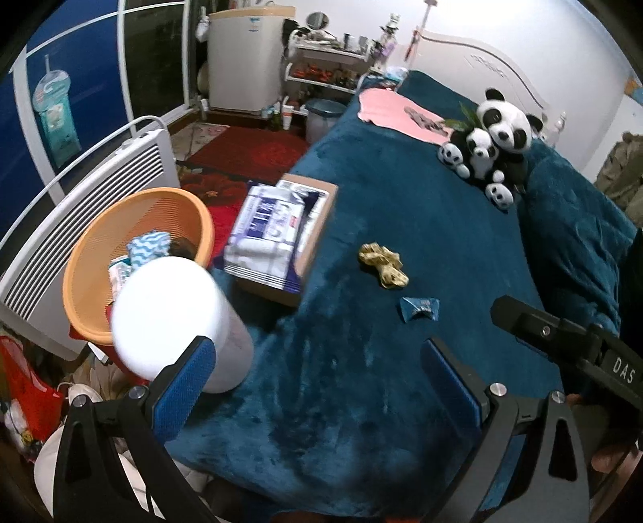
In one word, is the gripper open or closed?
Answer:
Open
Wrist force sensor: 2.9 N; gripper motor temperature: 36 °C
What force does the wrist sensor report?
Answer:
The wrist force sensor reports 2.9 N.
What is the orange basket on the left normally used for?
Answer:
It is normally used for holding and storing small items.
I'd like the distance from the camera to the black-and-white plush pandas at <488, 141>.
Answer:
Estimated at 56.3 cm.
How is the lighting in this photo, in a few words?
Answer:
Bright enough to see clearly
